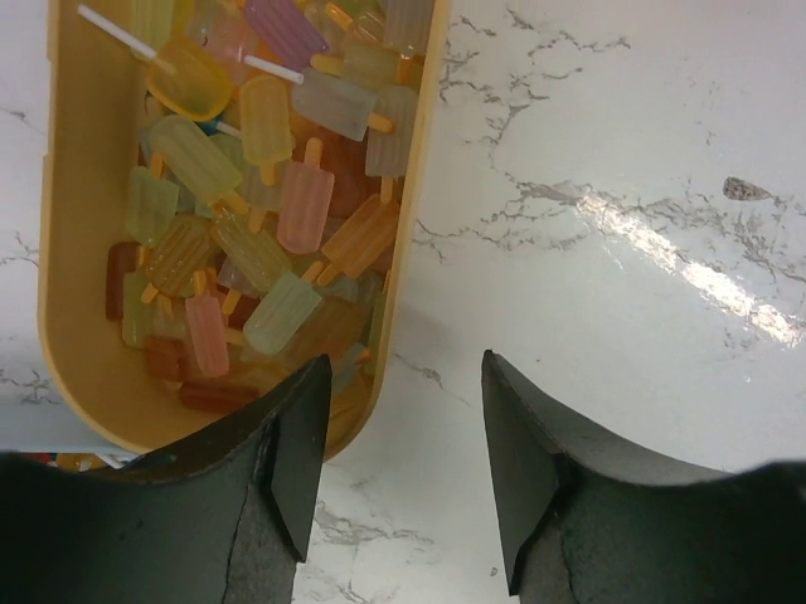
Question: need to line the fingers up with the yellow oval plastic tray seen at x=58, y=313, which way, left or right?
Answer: Left.

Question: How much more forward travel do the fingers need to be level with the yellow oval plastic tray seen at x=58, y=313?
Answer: 1cm.

